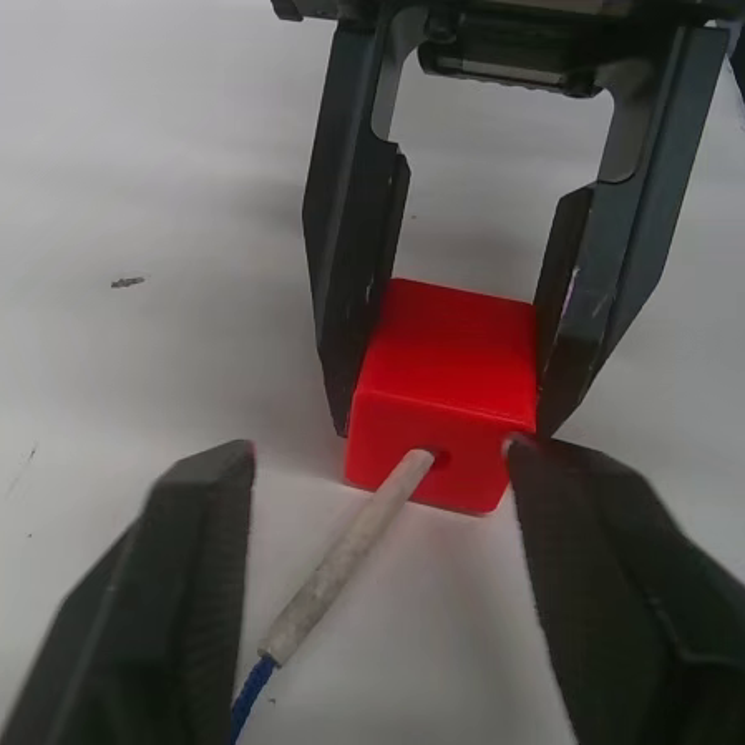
<question>I'm wondering whether the red block is less wide than 1.2 cm.
Options: Yes | No</question>
<answer>No</answer>
<question>How far does the red block lie from the point of view of this shot?
Options: 10.4 cm | 18.6 cm | 5.8 cm</question>
<answer>10.4 cm</answer>
